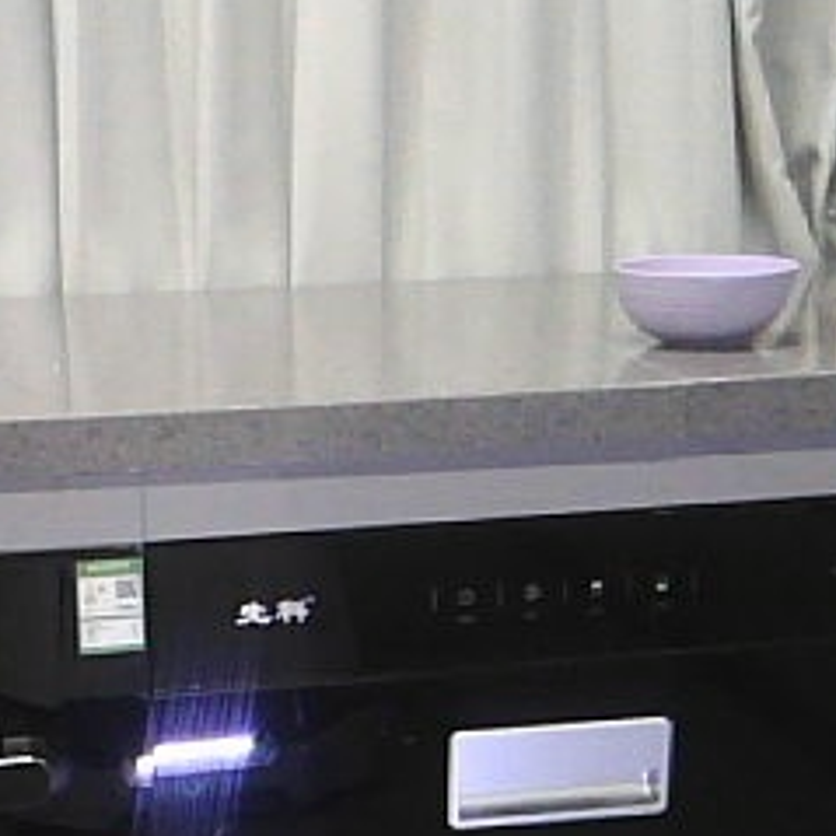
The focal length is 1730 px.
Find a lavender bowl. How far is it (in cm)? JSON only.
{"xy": [701, 302], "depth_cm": 123.1}
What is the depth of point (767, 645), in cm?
123.0
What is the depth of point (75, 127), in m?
1.592
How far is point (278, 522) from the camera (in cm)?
114.3
